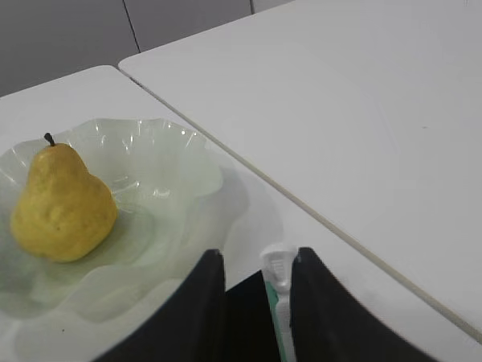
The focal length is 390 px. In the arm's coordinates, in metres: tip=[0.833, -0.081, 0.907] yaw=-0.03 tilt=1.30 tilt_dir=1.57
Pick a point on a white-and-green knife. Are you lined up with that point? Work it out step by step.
White-and-green knife: pixel (279, 290)
Going straight down, the gripper lands at: (265, 350)
Error right in the picture ≈ 0.007 m
Error up in the picture ≈ 0.013 m
Picture right, in the arm's axes = (cos(yaw), sin(yaw)) = (cos(-0.03), sin(-0.03)) = (1.000, -0.030)
Picture up, in the arm's axes = (-sin(yaw), cos(yaw)) = (0.030, 1.000)
Move = error right × picture right + error up × picture up = 0.007 × (1.000, -0.030) + 0.013 × (0.030, 1.000) = (0.007, 0.013) m
New position = tip + move = (0.833, -0.081) + (0.007, 0.013) = (0.840, -0.068) m
Distance to move = √(0.007² + 0.013²) = 0.015 m
Lined up (within 0.02 m)? 0.015 < 0.02, so yes
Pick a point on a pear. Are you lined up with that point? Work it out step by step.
Pear: pixel (63, 211)
Going straight down, the gripper lands at: (265, 350)
Error right in the picture ≈ -0.145 m
Error up in the picture ≈ 0.132 m
Picture right, in the arm's axes = (cos(yaw), sin(yaw)) = (cos(-0.03), sin(-0.03)) = (1.000, -0.030)
Picture up, in the arm's axes = (-sin(yaw), cos(yaw)) = (0.030, 1.000)
Move = error right × picture right + error up × picture up = -0.145 × (1.000, -0.030) + 0.132 × (0.030, 1.000) = (-0.141, 0.136) m
New position = tip + move = (0.833, -0.081) + (-0.141, 0.136) = (0.692, 0.055) m
Distance to move = √((-0.141)² + 0.136²) = 0.196 m
Lined up (within 0.02 m)? 0.196 ≥ 0.02, so no
